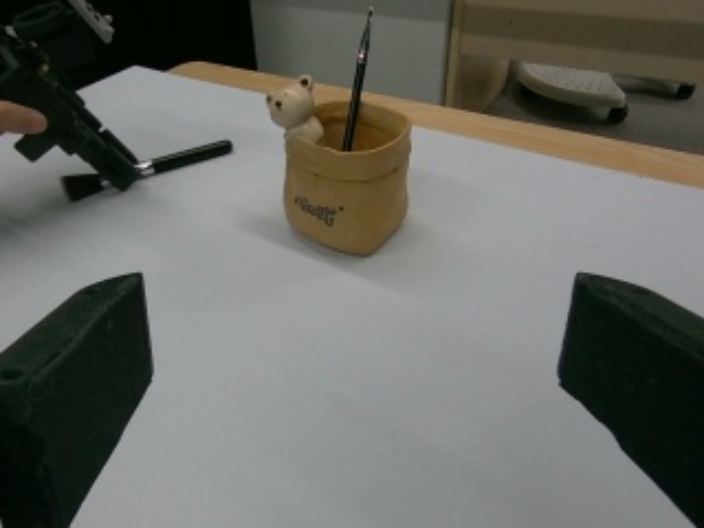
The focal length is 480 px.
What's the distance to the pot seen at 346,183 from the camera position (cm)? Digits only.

27.9

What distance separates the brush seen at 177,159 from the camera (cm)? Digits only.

41.1

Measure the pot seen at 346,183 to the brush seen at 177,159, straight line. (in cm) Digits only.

20.6

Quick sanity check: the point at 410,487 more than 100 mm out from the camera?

yes

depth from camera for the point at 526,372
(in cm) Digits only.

24.7

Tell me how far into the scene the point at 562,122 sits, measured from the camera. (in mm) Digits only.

1756

